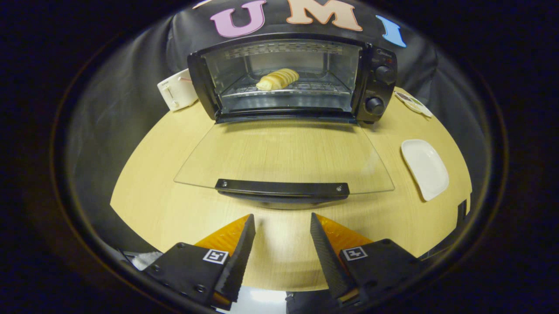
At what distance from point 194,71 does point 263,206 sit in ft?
0.855

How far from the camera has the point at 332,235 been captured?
0.095 meters

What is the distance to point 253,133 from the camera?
0.257 meters

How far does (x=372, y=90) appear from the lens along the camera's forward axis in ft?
0.562

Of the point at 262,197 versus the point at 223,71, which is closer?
the point at 262,197

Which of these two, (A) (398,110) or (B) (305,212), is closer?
(B) (305,212)

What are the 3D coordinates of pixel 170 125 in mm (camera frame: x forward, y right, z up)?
(326, -344, 132)

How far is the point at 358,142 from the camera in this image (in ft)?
0.753

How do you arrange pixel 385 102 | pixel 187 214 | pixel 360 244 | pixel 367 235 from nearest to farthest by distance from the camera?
1. pixel 360 244
2. pixel 367 235
3. pixel 187 214
4. pixel 385 102

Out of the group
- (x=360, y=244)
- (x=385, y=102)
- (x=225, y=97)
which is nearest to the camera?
(x=360, y=244)

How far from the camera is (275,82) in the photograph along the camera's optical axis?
0.657ft

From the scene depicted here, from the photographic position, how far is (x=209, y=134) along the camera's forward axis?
0.266 metres

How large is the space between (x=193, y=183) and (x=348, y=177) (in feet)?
0.761

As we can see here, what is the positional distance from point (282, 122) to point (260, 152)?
0.305 ft

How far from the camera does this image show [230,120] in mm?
246

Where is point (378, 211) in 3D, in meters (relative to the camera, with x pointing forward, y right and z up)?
(0.147, 0.127, -0.074)

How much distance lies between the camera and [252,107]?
261 mm

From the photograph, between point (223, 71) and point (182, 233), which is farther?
point (223, 71)

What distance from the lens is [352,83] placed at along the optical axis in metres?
0.190

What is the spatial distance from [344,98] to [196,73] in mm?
270

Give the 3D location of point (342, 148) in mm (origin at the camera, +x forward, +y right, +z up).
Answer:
(221, 98, 26)

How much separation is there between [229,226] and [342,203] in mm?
133

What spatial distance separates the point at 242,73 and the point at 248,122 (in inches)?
6.90
